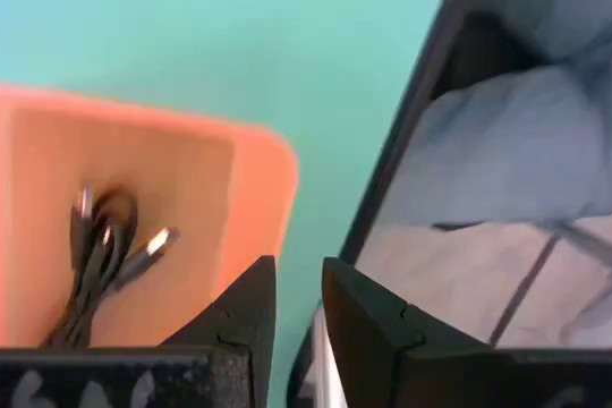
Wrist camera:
Would the gripper still be short of the orange tray at x=254, y=170 after advancing 0.05 metres in the direction it points? True or false? true
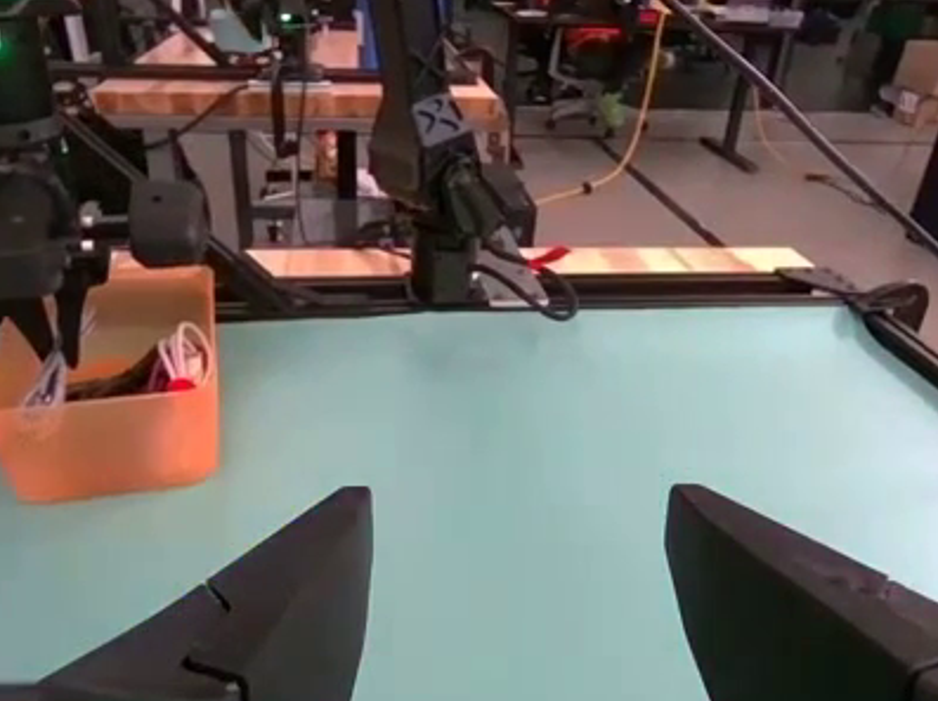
Would the gripper still be short of the bin at x=102, y=437 after advancing 0.7 metres in the direction it points? True or false? false
